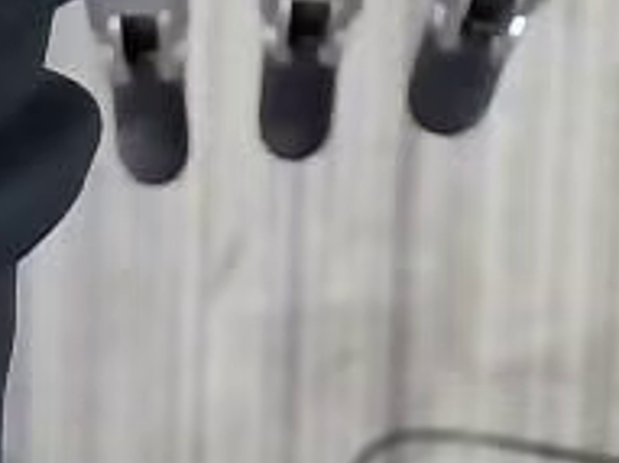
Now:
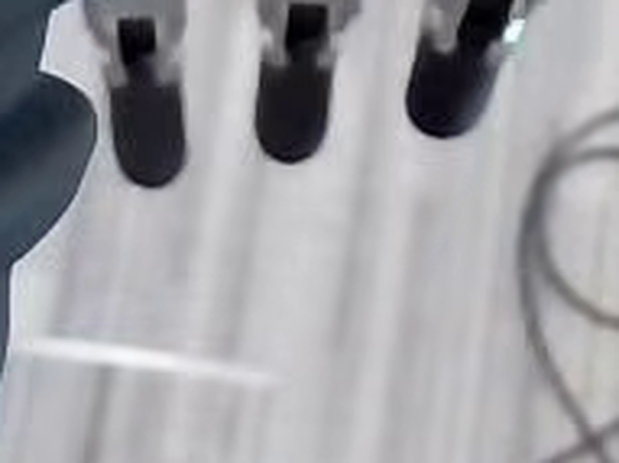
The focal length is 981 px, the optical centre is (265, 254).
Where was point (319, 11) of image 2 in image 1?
on the gripper
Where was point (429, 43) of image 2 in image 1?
on the gripper
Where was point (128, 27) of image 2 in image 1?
on the gripper
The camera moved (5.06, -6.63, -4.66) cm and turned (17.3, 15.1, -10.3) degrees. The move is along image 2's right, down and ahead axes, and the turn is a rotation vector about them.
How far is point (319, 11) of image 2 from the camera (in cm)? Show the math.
In image 1: it moves with the camera, so can't triangulate
Depth by eye: about 15.9 cm
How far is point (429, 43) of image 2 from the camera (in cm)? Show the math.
In image 1: it moves with the camera, so can't triangulate
Depth by eye: about 16.7 cm
